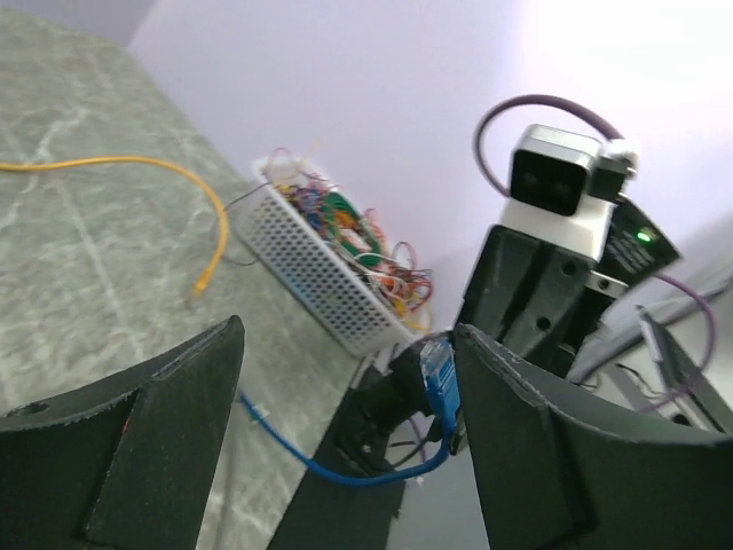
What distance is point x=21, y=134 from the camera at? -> Estimated at 46.7 cm.
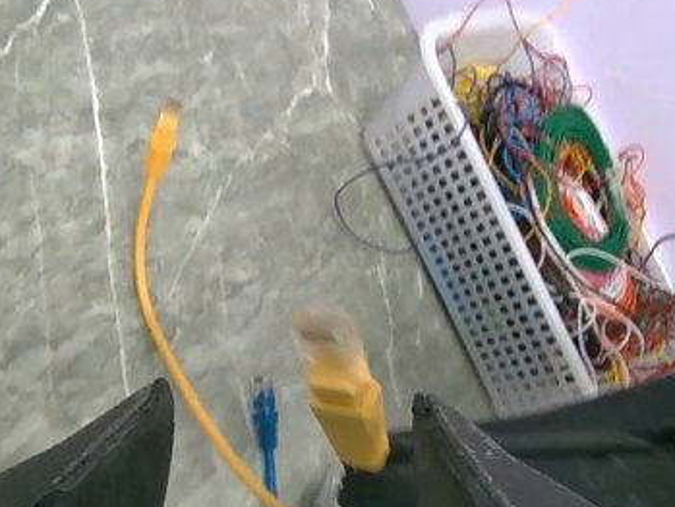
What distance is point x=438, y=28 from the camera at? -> Estimated at 55.2 cm.
